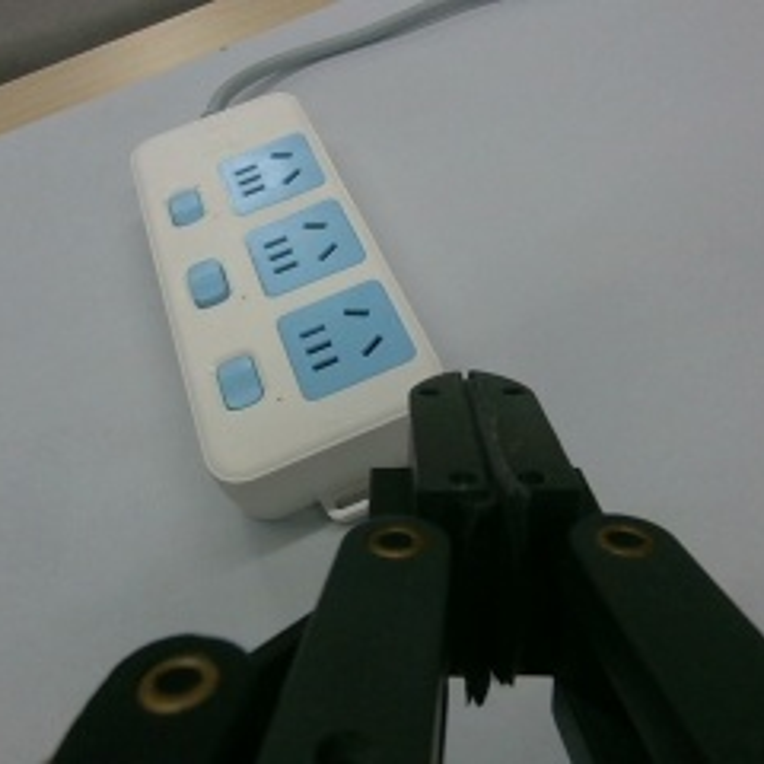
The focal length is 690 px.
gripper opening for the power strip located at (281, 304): 7.0 cm.
